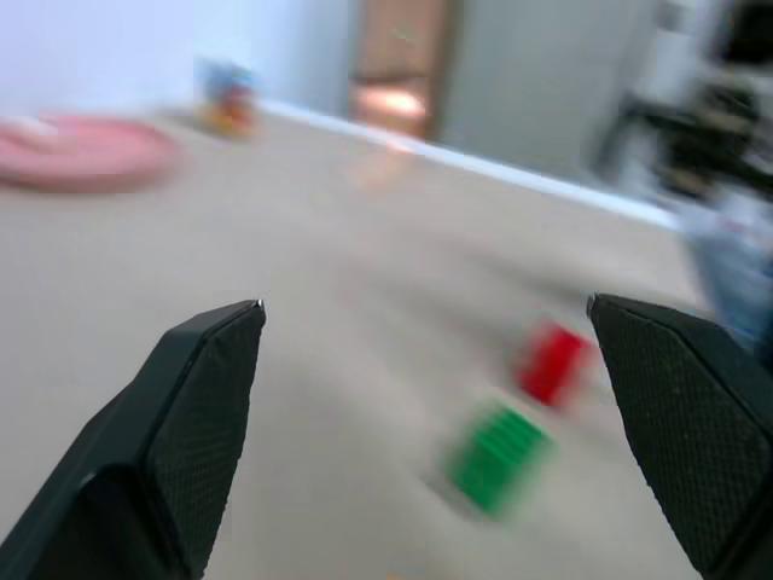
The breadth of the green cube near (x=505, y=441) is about 3 cm.
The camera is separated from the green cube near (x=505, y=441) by 22 cm.
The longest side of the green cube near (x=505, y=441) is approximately 5 cm.
